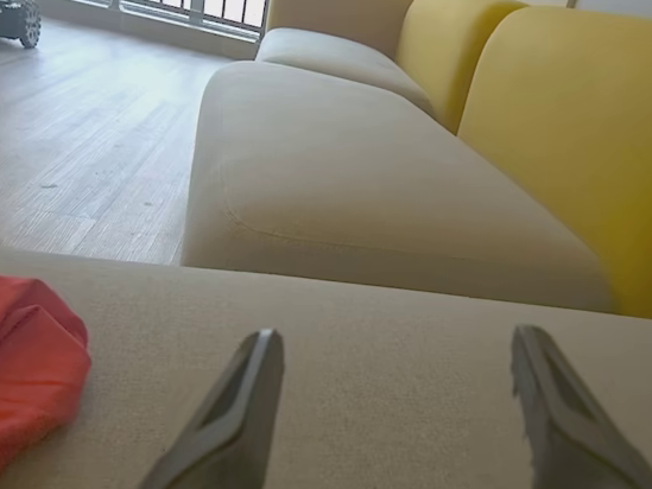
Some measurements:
Let me know whether pixel (135, 90) is farther from the camera than 400 centimeters. (yes/no) Answer: No.
How far is pixel (304, 318) from where the picture was taken (cm)? Answer: 42.6
Work out how far pixel (46, 184) is from pixel (115, 160). (Unit: cm) Answer: 24.8
Need depth of pixel (596, 91) from the camera. (Unit: cm) Answer: 96.2
depth from camera for pixel (552, 408)
(Unit: cm) Answer: 8.0
From the camera, how far is pixel (115, 160) (cm)? Answer: 162.1
Kindly provide the distance between pixel (596, 91) and pixel (135, 90). (Unit: cm) Answer: 178.8
Is pixel (442, 406) nearer the camera than pixel (46, 184), or is it the reverse? Answer: pixel (442, 406)
